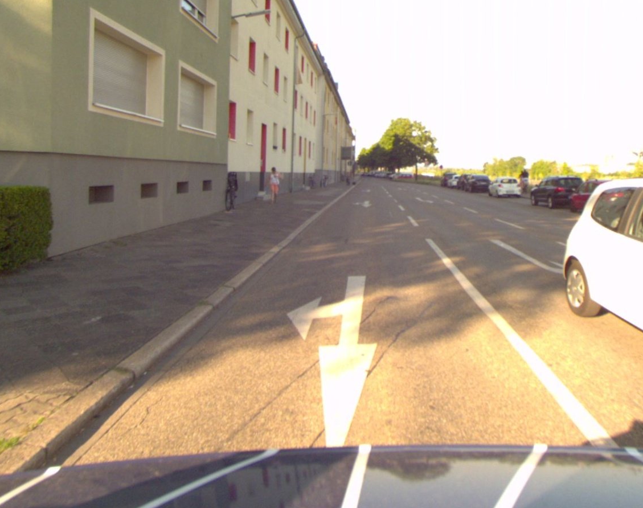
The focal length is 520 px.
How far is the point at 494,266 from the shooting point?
8996 millimetres

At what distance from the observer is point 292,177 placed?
32.9m

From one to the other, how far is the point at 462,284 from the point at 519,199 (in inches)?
1153

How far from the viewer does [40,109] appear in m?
7.70

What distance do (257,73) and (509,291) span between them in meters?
17.8

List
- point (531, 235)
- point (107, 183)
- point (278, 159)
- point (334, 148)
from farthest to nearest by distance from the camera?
point (334, 148) > point (278, 159) > point (531, 235) > point (107, 183)

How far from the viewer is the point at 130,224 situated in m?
10.9

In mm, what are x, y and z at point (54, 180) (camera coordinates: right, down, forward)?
(-4021, -1154, 8218)

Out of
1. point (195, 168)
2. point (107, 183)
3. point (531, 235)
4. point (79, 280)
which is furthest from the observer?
point (195, 168)

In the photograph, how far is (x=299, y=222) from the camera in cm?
1635

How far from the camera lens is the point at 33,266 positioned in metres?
7.63

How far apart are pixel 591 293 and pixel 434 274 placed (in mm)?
3557

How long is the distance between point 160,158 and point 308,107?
29349mm

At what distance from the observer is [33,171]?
25.9 feet

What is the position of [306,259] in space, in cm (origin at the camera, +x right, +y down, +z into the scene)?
(-24, 7, 1004)

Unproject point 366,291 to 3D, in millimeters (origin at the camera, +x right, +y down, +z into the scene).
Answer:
(655, 496, 7236)

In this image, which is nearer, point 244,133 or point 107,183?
point 107,183

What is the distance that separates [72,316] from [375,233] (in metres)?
8.75

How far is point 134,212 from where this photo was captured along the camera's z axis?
10.9 metres

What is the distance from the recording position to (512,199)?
33.8 metres

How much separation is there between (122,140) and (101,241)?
6.37ft

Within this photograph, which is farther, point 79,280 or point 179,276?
point 179,276

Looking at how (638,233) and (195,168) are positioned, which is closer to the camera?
(638,233)
